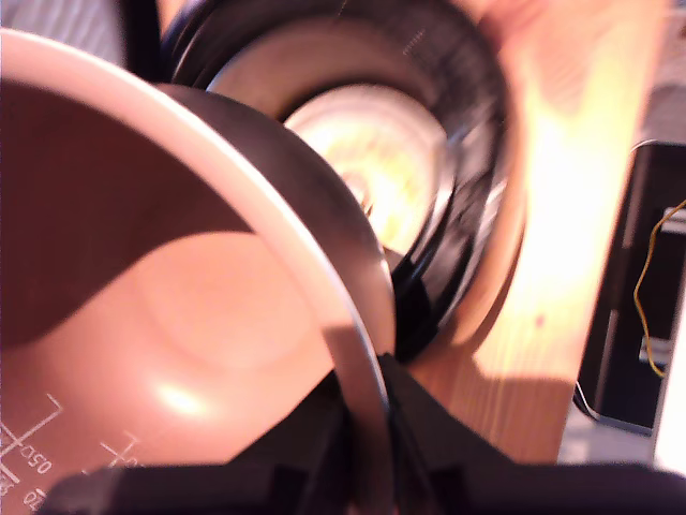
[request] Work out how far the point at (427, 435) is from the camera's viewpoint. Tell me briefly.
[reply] Around 8.7 centimeters.
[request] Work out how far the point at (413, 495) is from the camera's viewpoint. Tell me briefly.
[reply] Around 8.8 centimeters.
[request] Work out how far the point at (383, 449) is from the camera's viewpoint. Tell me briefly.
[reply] Around 10.1 centimeters.
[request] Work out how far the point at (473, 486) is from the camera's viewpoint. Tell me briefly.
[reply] Around 5.5 centimeters.
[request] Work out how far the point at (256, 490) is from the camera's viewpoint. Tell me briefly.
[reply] Around 5.5 centimeters.
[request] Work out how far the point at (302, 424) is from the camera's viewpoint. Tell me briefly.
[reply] Around 9.3 centimeters.
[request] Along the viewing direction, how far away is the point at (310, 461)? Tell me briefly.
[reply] 8.0 centimeters or so.
